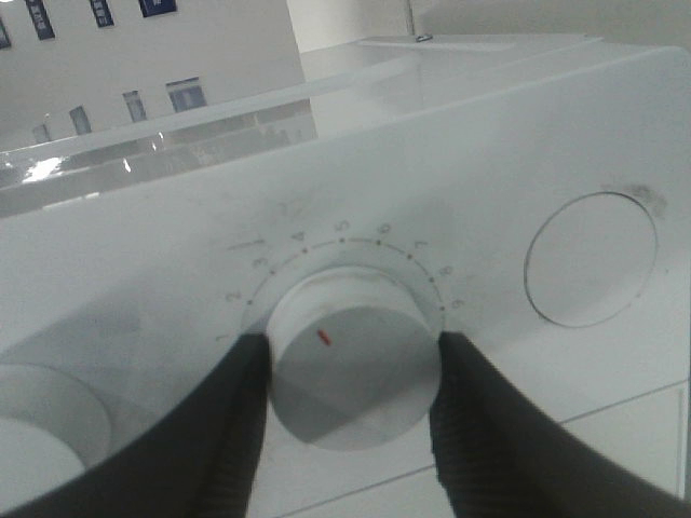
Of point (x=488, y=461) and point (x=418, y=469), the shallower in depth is point (x=488, y=461).
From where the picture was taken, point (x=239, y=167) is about 10.9 centimeters away.
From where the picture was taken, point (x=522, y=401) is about 9.1 centimeters away.
